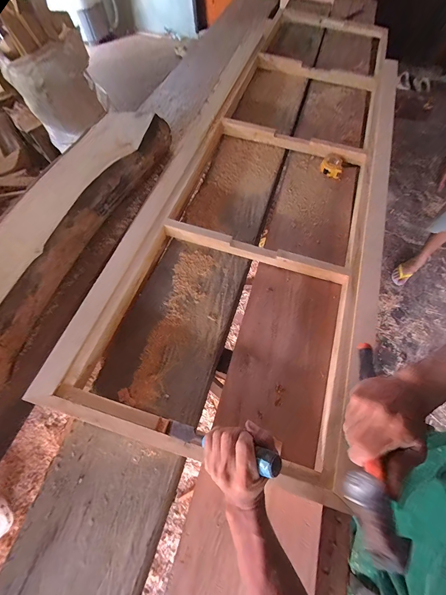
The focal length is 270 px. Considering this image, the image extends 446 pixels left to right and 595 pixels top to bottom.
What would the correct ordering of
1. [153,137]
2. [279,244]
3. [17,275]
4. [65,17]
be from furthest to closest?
[65,17]
[153,137]
[279,244]
[17,275]

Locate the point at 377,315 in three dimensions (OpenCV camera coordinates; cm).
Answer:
(85.2, 10.4, 141.4)

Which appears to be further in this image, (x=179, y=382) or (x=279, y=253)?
(x=279, y=253)

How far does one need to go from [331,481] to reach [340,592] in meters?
0.194

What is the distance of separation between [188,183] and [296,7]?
118.5 centimetres

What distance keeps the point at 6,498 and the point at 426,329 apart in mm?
2112

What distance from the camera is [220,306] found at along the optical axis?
0.609 meters

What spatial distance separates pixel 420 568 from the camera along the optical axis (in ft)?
0.911

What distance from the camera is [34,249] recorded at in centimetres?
58.6

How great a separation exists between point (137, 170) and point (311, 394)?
2.380 ft

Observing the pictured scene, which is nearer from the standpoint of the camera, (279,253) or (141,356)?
(141,356)

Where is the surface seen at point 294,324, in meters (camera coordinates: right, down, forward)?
(0.162, 0.064, 0.585)

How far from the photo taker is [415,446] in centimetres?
26.8

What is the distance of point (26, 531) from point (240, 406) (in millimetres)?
402

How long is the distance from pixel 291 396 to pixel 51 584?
0.481m

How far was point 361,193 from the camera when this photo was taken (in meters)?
0.715

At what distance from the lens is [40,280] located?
58.3 centimetres

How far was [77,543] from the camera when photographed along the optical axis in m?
0.402

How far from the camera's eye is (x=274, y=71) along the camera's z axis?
106.1cm

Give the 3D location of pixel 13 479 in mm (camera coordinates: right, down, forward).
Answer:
(-902, 797, 1136)

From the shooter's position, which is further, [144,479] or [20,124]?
[20,124]

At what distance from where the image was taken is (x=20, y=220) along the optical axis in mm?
618

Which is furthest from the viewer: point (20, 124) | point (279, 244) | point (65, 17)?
point (20, 124)
